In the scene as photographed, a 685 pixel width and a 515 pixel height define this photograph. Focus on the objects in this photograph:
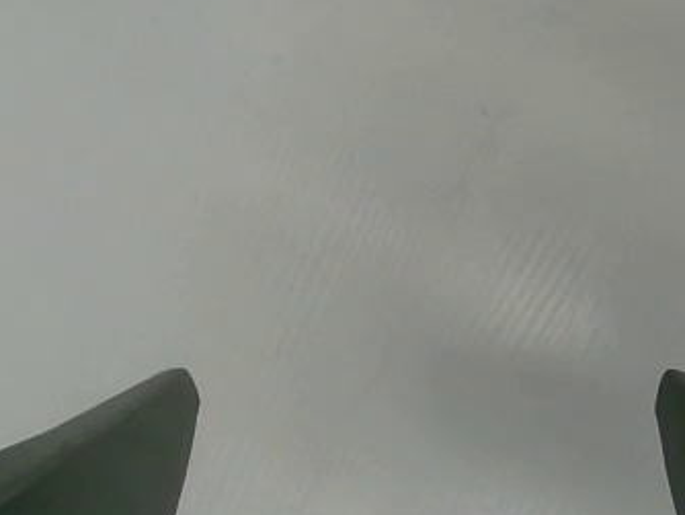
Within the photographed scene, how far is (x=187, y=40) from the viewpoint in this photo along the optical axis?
13.55 inches

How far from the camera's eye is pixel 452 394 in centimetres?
29.8

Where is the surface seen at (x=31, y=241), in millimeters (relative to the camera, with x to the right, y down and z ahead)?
(-134, -7, 359)

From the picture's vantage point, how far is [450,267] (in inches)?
11.91

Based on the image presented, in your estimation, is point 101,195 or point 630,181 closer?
point 630,181

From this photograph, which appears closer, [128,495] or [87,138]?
[128,495]

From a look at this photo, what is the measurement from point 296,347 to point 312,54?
4.63 inches

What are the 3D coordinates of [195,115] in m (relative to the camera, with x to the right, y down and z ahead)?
(-0.060, -0.058, 0.340)

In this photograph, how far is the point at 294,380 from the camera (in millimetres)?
318

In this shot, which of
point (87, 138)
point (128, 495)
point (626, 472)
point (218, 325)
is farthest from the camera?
point (87, 138)

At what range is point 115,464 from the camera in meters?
0.115

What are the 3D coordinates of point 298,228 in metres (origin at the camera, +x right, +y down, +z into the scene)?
(-0.017, -0.011, 0.322)

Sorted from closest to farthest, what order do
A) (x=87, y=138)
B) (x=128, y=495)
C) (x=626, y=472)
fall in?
(x=128, y=495)
(x=626, y=472)
(x=87, y=138)

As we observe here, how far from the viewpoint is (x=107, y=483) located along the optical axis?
112 mm

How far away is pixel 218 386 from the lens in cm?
32.7

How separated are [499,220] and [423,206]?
3.0cm

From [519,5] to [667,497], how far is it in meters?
0.192

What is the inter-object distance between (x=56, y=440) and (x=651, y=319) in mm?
227

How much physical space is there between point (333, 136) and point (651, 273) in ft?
0.439

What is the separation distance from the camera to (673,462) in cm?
13.4

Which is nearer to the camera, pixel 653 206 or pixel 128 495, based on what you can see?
pixel 128 495

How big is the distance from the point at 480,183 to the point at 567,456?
4.23 inches

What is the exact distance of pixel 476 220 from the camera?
30.1 centimetres
